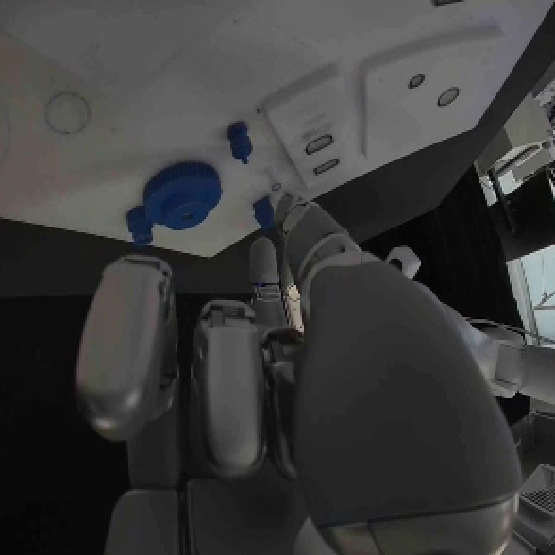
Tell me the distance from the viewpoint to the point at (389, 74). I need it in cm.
I'd estimate 13.4 cm.
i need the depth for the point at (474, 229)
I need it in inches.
Roughly 45.1 in.
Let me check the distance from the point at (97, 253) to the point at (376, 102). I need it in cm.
Looks like 26.3 cm.
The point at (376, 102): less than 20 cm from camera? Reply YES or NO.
YES
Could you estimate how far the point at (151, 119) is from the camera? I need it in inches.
4.8 in from the camera.
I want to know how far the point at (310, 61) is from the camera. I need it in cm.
Somewhere near 12.3 cm.
